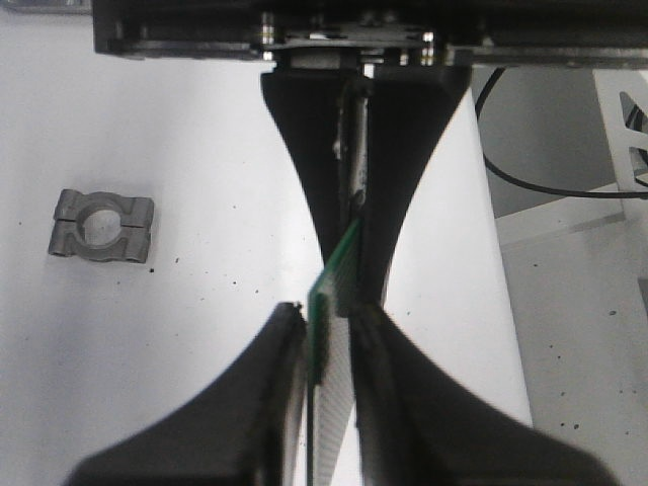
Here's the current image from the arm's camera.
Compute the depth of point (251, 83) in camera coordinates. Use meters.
0.34 m

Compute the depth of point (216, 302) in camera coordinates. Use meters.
0.29 m

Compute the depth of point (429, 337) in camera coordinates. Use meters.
0.29 m

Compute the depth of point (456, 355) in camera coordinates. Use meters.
0.29 m

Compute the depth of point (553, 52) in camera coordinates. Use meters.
0.12 m

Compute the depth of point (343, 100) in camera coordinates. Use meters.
0.12 m

